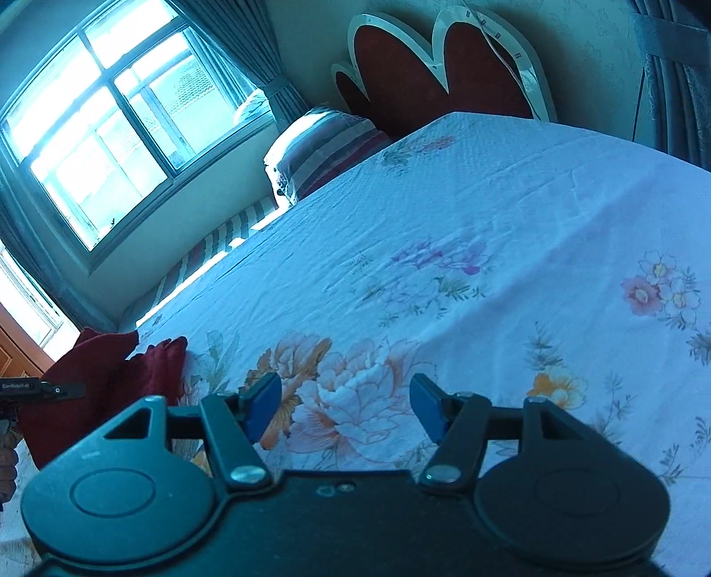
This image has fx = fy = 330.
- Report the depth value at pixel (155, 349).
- 36.8 centimetres.
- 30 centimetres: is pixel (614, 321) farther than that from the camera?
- No.
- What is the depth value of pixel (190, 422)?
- 8.1 centimetres.
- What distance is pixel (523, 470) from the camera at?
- 5.4 centimetres.
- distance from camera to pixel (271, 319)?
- 34.6 centimetres.
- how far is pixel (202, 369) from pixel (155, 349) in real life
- 8.4 centimetres.
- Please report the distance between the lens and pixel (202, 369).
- 34.5 centimetres.
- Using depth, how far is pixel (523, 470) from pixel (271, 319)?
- 31.5 centimetres.
